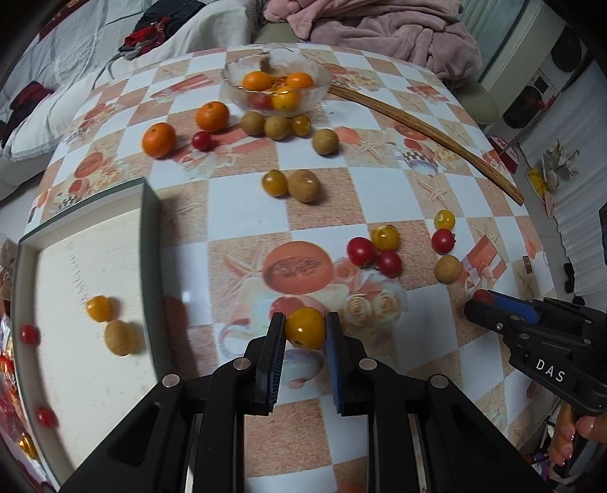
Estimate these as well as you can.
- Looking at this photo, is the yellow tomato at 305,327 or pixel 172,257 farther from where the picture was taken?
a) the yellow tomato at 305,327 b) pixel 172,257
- b
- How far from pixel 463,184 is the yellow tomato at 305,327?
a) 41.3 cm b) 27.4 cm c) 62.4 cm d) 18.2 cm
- b
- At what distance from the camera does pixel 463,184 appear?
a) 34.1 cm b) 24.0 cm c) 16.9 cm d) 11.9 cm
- b
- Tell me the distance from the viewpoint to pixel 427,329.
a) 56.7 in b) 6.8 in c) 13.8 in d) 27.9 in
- b
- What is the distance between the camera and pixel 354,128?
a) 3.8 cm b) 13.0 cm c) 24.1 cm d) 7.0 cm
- c
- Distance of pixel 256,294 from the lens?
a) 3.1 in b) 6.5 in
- b
